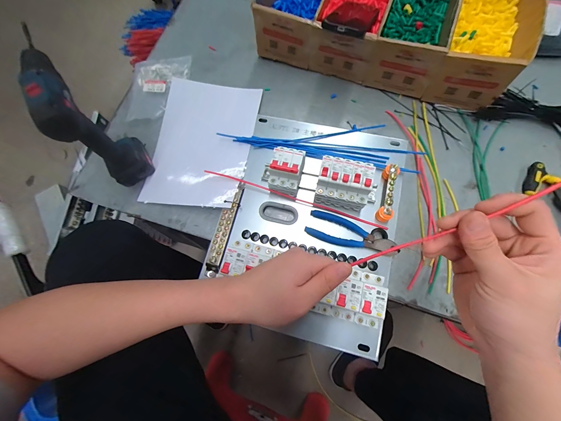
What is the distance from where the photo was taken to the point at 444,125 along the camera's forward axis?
517 millimetres

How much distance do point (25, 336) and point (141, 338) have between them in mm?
104

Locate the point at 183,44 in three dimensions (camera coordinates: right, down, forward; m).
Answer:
(-0.236, -0.403, 0.599)

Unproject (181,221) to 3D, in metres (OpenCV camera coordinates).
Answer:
(-0.189, 0.021, 0.472)

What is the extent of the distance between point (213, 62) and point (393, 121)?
44.5 centimetres

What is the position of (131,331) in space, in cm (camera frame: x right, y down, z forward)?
(-15.8, 12.8, 26.0)

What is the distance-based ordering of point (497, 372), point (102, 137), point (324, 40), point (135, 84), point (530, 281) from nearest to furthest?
point (530, 281) → point (497, 372) → point (102, 137) → point (324, 40) → point (135, 84)

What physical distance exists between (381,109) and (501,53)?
9.79 inches

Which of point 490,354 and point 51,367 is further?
point 51,367

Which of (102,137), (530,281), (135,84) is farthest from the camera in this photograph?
(135,84)

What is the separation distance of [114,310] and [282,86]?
53.4cm

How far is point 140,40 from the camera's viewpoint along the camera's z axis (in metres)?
1.12

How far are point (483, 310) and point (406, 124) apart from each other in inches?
16.90

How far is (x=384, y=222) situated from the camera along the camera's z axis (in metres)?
0.45

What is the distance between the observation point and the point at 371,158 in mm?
475

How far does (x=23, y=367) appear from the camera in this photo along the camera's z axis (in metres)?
0.25

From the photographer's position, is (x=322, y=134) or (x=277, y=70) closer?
(x=322, y=134)

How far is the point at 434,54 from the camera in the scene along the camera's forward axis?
44.8 centimetres

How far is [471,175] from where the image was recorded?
485 millimetres

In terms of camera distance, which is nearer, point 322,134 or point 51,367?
point 51,367

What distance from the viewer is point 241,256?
37.6 cm

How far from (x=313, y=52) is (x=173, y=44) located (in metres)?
0.34

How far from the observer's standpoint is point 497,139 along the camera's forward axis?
508mm
